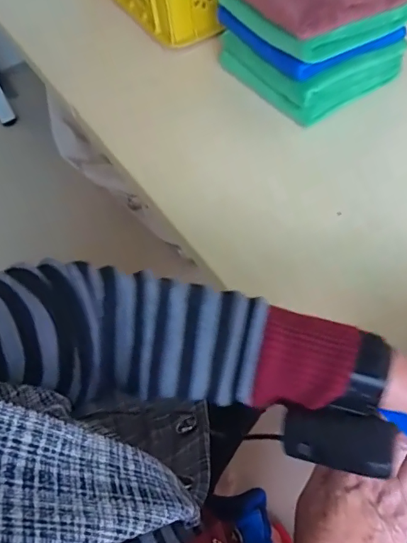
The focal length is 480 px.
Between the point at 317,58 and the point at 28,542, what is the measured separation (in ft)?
1.84

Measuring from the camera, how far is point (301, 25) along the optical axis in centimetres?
53.2

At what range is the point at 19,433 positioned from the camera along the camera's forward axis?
0.19 meters

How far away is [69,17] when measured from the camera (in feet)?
2.66

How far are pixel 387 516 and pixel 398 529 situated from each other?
0.01 meters

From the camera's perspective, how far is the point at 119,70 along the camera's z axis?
0.78 m

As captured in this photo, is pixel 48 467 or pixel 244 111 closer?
pixel 48 467

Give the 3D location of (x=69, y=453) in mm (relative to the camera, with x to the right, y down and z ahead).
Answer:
(-56, 80, 202)

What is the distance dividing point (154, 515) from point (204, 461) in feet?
0.61

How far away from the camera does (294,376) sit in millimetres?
288

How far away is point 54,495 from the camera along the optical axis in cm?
18.3

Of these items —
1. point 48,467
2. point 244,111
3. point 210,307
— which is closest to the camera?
point 48,467

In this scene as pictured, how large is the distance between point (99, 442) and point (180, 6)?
0.66m

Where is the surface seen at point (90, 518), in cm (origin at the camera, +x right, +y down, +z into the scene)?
(-4.5, 10.0, 18.2)

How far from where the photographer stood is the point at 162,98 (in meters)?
0.76

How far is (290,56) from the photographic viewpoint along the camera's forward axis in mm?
587

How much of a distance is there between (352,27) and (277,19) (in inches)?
3.29

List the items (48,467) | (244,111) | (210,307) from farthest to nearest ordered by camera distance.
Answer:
1. (244,111)
2. (210,307)
3. (48,467)

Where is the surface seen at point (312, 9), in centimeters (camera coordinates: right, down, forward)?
(11.5, -25.4, 53.3)

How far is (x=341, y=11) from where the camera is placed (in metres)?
0.55

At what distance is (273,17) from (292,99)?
0.09 metres

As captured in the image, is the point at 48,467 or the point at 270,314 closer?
the point at 48,467
